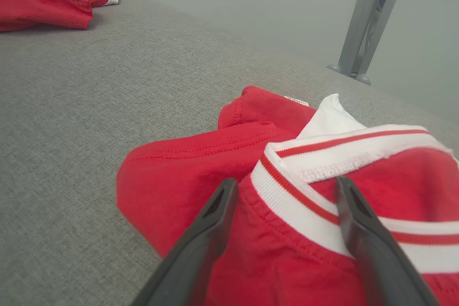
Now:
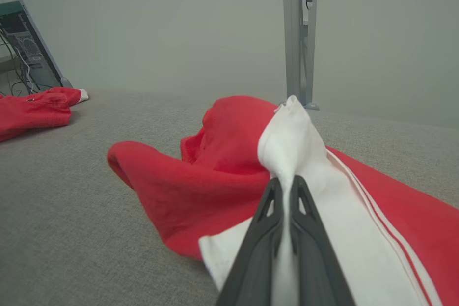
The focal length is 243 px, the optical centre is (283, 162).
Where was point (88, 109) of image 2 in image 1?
[114, 15]
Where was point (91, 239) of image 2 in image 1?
[77, 193]
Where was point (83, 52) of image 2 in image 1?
out of view
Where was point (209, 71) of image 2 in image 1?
[259, 6]
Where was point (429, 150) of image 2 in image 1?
out of view
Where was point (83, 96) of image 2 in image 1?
out of view
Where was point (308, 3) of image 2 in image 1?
out of view
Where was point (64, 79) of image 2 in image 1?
out of view
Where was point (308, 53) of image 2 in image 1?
[380, 14]
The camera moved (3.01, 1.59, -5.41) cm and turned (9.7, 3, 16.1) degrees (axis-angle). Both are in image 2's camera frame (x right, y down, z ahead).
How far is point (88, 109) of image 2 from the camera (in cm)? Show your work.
In image 1: (114, 15)
Lens distortion: too large to triangulate
Depth ≈ 37.4 cm
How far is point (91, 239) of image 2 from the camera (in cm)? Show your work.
In image 1: (77, 193)
Lens distortion: too large to triangulate
Depth ≈ 17.8 cm
